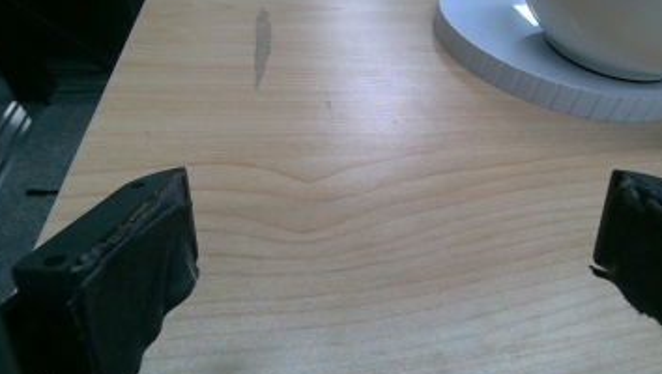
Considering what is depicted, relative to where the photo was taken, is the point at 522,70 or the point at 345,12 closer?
the point at 522,70

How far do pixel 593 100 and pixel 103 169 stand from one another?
23.1 centimetres

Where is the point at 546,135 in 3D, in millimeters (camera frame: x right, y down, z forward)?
(107, -25, 193)

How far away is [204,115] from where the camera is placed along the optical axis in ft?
0.620

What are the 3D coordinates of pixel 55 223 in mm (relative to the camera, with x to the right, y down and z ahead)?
(-93, 12, 142)

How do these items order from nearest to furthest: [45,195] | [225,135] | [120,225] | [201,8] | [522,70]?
[120,225] → [225,135] → [522,70] → [201,8] → [45,195]

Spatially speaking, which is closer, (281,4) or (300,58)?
(300,58)

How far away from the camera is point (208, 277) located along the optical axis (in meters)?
0.133

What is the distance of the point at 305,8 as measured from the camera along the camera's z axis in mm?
273

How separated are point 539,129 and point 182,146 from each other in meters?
0.168

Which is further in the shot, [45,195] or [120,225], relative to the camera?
[45,195]

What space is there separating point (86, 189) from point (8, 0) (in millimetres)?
1132

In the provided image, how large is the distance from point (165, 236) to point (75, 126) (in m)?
1.244

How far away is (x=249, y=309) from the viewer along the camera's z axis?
126 millimetres

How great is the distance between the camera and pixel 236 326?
0.403 feet

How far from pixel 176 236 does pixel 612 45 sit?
21.4 centimetres

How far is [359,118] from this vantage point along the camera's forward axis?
0.636 feet

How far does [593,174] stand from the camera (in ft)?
0.576

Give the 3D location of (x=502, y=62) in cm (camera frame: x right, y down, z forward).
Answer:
(9.3, -6.8, 21.4)

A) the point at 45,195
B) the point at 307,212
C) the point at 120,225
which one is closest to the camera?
the point at 120,225

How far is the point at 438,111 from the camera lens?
20.2cm

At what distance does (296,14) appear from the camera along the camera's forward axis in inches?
10.46

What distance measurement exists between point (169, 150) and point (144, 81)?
0.181 ft
